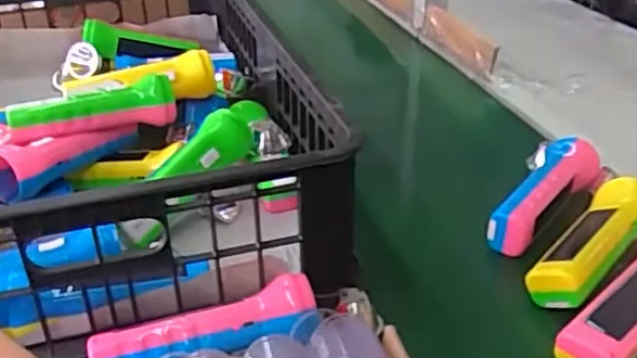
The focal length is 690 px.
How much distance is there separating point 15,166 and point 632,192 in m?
0.531

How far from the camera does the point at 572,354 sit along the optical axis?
490 millimetres

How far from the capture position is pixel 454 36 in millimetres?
1029

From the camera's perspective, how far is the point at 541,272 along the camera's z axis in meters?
0.543

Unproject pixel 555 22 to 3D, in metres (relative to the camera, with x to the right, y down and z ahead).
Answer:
(0.376, -0.250, 1.129)

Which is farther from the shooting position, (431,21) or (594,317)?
(431,21)

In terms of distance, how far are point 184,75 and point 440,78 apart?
46.4 cm

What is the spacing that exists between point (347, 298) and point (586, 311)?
0.558 ft

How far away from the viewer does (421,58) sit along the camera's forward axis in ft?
3.629

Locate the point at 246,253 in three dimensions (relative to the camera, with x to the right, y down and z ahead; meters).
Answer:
(-0.053, 0.054, 0.504)

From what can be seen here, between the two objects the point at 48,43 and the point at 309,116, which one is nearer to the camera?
the point at 309,116

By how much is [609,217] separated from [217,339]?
13.49 inches

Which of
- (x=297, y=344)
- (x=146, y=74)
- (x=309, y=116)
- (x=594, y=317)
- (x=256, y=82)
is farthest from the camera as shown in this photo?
(x=256, y=82)

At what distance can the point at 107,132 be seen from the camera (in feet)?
2.118

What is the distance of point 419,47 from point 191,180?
0.740 metres

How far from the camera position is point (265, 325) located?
1.545 feet

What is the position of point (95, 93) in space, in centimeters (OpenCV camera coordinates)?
(-21.2, -8.1, 64.2)

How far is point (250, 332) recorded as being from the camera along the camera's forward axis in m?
0.468

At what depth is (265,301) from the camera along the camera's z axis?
48.3 centimetres

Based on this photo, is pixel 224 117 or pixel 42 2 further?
pixel 42 2

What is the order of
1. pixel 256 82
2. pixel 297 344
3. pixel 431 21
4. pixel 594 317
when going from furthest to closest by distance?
1. pixel 431 21
2. pixel 256 82
3. pixel 594 317
4. pixel 297 344

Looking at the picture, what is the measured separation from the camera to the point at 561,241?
593mm

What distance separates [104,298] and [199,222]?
6.09 inches
